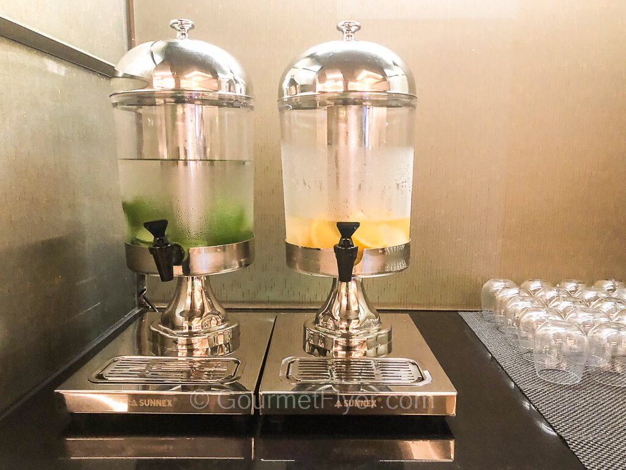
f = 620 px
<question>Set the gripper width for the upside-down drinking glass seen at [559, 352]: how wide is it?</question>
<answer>82 millimetres.</answer>
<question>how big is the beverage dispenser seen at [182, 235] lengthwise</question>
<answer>553 millimetres.</answer>
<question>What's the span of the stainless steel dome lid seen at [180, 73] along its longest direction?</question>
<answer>185 millimetres.</answer>
